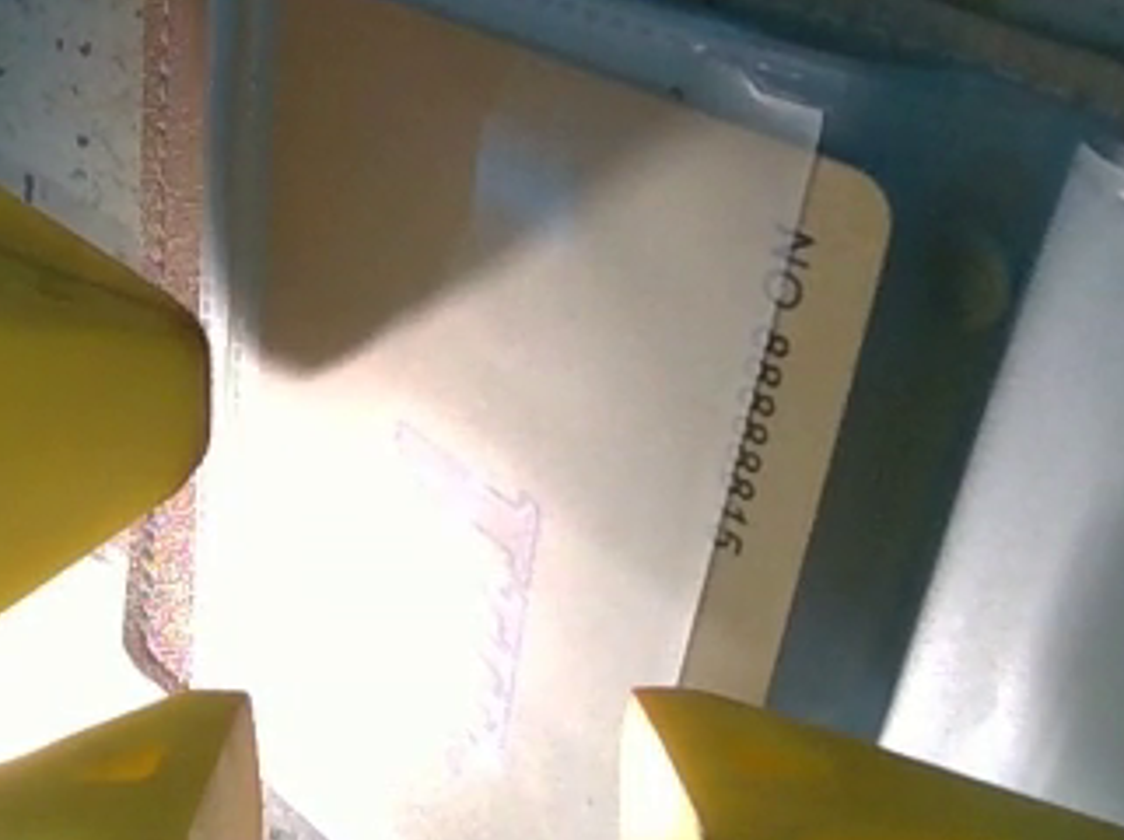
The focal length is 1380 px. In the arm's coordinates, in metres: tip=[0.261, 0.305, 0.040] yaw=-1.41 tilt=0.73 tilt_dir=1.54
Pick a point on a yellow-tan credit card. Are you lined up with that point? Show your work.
Yellow-tan credit card: pixel (488, 414)
Where the gripper would land if lowered straight down: (596, 635)
Gap right in the image ≈ -0.011 m
Gap up in the image ≈ 0.015 m
Image right, in the arm's axes = (cos(yaw), sin(yaw)) = (cos(-1.41), sin(-1.41)) = (0.160, -0.987)
Image up, in the arm's axes = (-sin(yaw), cos(yaw)) = (0.987, 0.160)
Move = gap right * image right + gap up * image up = -0.011 * (0.160, -0.987) + 0.015 * (0.987, 0.160) = (0.013, 0.013) m
Target = tip + move = (0.261, 0.305) + (0.013, 0.013) = (0.274, 0.318) m
Length of the move = sqrt(0.013^2 + 0.013^2) = 0.018 m
Lined up (within 0.02 m)? 0.018 < 0.02, so yes
